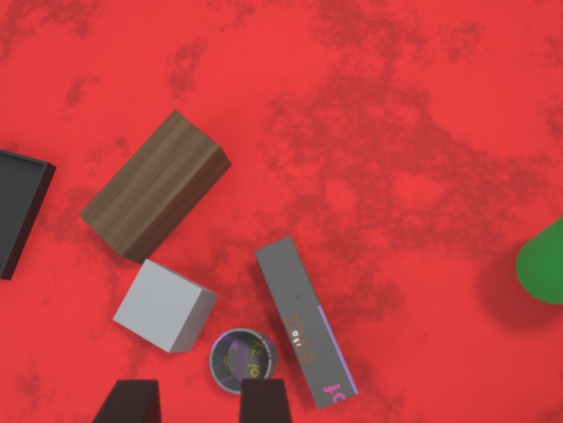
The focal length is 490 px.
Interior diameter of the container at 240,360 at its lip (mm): 34
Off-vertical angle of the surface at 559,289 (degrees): 2
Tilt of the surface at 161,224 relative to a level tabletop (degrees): 90
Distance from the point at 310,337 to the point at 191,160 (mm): 137
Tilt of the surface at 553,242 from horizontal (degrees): 88
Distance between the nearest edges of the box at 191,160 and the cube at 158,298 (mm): 16
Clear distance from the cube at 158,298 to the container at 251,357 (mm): 21
